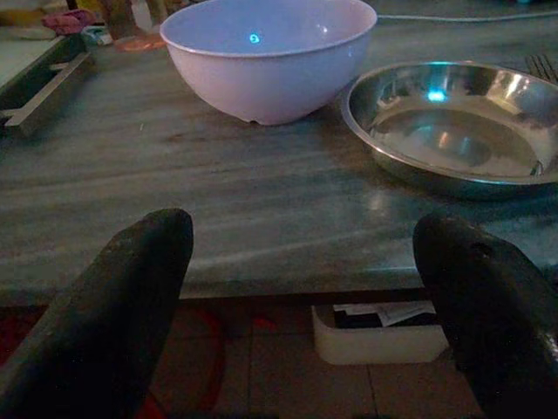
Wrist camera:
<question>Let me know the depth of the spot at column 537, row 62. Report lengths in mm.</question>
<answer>Roughly 310 millimeters.</answer>
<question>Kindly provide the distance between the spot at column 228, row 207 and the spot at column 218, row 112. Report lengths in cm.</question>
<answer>10.5 centimeters or so.</answer>
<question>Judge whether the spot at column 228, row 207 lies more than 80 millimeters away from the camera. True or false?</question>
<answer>true</answer>
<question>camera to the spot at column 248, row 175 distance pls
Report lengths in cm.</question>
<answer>Somewhere near 21.3 centimeters.</answer>
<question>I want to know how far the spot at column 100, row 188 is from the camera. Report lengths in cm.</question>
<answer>Estimated at 21.0 centimeters.</answer>
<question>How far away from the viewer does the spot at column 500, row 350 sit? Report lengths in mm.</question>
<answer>65 millimeters, roughly.</answer>
